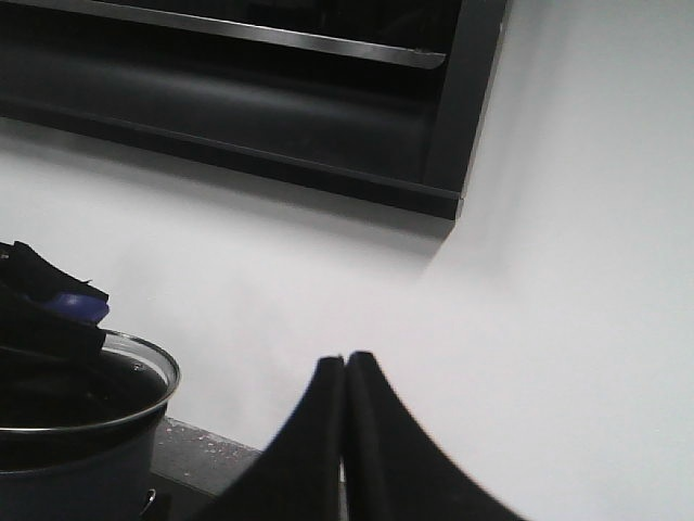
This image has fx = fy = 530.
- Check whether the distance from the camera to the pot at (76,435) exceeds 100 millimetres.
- Yes
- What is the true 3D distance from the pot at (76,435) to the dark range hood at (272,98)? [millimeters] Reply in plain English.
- Approximately 345 millimetres.
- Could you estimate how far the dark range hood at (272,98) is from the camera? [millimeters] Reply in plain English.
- 525 millimetres from the camera.
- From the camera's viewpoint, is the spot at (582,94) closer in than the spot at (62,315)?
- No
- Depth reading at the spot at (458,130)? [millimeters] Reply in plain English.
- Roughly 437 millimetres from the viewpoint.
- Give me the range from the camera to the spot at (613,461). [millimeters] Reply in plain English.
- Depth: 497 millimetres.
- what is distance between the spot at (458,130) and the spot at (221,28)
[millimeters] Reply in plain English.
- It's about 244 millimetres.
